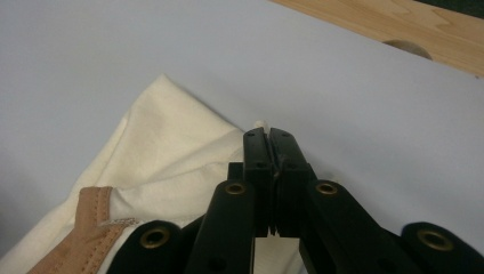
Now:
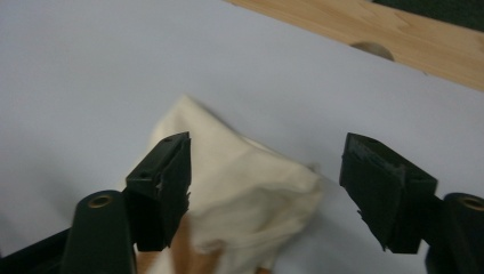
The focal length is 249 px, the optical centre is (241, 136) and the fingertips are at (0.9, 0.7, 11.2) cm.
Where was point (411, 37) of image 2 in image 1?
[453, 37]
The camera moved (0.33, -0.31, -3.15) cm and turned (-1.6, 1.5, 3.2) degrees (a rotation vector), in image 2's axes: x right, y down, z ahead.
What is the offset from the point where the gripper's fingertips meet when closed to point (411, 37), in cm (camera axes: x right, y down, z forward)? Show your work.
In image 1: (453, 37)
Lens distortion: small
Corrected for the turn = (453, 37) rotated by (1.6, -1.5, -3.2) degrees = (439, 20)
Shift in x = 439 - 411 = 28 px
Pixels from centre = 439 - 241 = 198 px
Depth = (focal length * move right - pixels from centre * move ahead) / shift = (249 * 0.33 - 198 * (-3.15)) / 28 = (82.17 - (-623.7)) / 28 = 705.87 / 28 = 25.2 cm
Right of the camera: about 17.4 cm
Down from the camera: about -10.2 cm
Offset = (right, down, depth) - fingertips = (17.4, -10.2, 25.2) - (0.9, 0.7, 11.2) = (16.5, -10.9, 14.0) cm
If I closed now, would that point be between the fingertips? no
